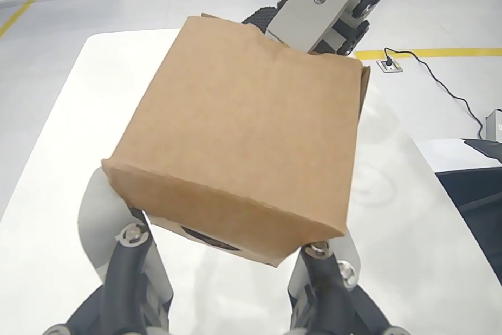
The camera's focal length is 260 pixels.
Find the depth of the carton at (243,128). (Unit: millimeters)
Close to 89 mm.
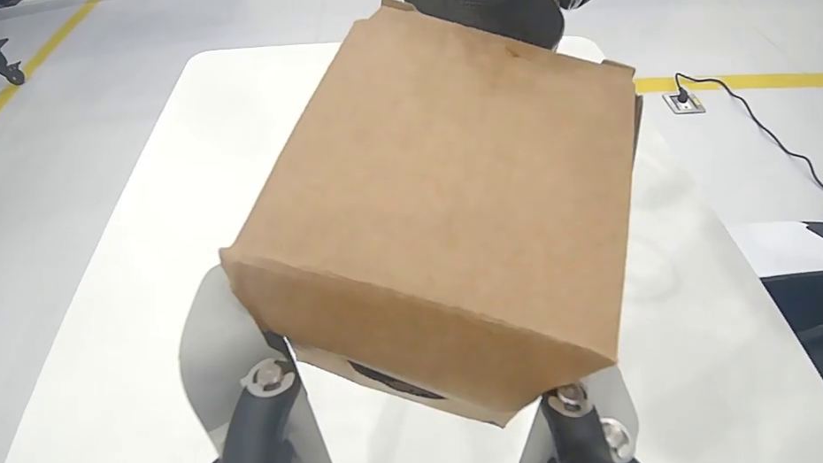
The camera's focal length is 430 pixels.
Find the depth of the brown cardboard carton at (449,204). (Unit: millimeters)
Close to 88 mm.
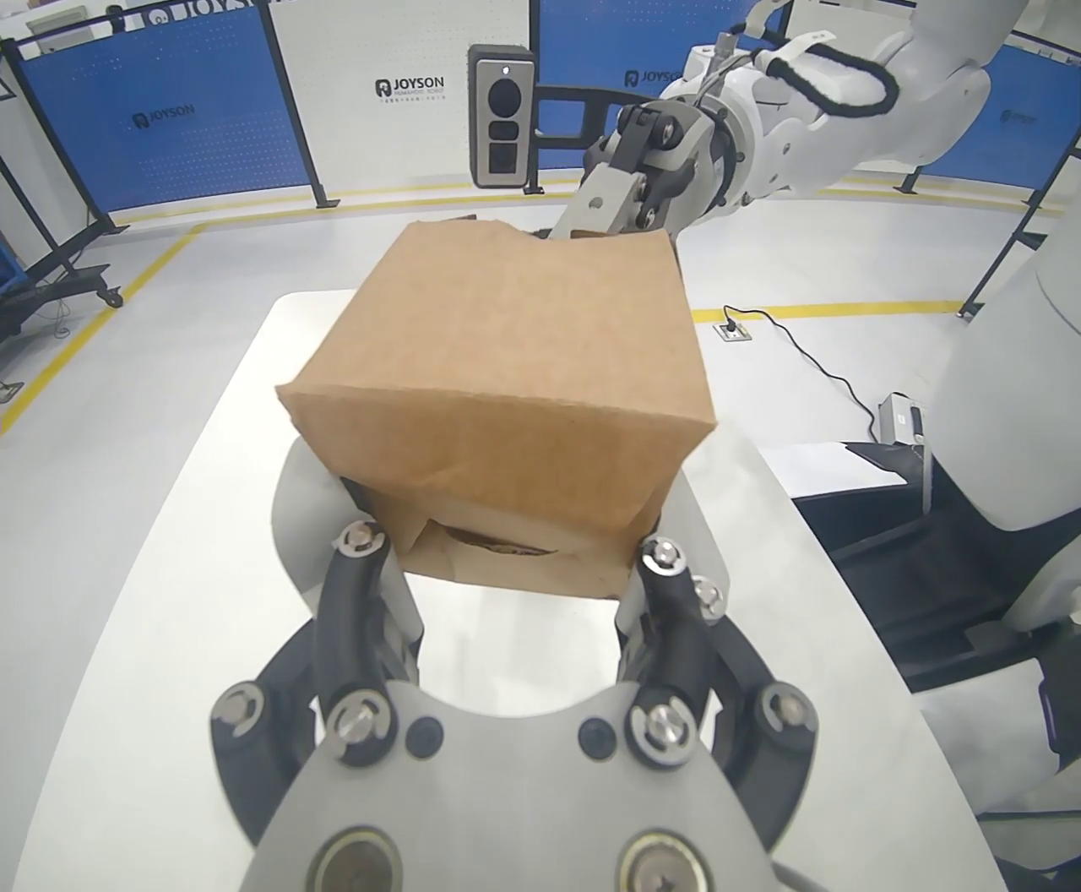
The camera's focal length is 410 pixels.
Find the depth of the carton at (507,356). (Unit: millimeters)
Close to 79 mm.
